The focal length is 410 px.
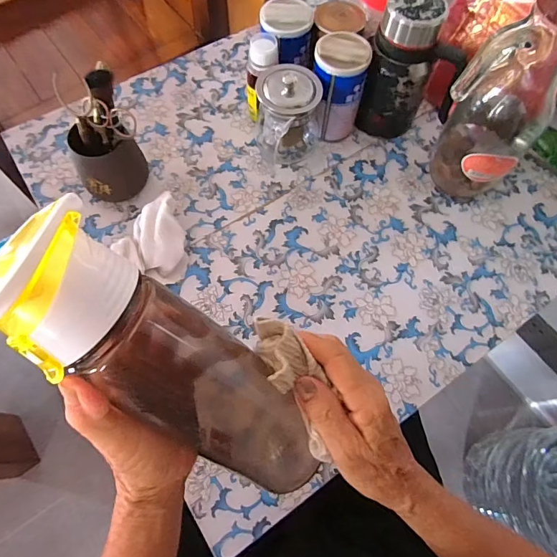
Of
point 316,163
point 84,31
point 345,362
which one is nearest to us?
point 345,362

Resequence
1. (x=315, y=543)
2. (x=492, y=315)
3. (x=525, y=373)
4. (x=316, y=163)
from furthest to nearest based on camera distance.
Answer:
(x=525, y=373)
(x=316, y=163)
(x=492, y=315)
(x=315, y=543)

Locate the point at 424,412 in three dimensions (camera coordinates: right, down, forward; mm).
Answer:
(320, 293, 928)

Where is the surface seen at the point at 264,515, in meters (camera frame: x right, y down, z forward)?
(-0.013, 0.220, 0.398)

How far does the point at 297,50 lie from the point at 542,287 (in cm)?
41.2

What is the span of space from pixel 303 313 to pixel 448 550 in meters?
0.25

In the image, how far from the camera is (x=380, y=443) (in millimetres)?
280

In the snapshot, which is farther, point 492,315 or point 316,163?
point 316,163

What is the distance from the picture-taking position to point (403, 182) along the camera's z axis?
1.775 feet

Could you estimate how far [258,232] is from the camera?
50.9cm

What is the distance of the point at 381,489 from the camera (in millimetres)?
283

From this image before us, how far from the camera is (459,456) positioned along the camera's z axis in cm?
90.5

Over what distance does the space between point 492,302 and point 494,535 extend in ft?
0.85

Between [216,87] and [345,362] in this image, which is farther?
[216,87]

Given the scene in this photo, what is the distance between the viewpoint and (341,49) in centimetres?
45.6

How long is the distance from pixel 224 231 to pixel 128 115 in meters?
0.24

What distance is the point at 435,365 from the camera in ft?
1.49

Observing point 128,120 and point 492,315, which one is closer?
point 492,315

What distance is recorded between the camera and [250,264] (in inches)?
19.37

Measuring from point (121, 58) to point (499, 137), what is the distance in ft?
2.33

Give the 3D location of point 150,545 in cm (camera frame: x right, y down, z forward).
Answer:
(-8.1, 16.7, 26.9)

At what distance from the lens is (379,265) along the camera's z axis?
0.50 m

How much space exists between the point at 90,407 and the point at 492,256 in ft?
1.54
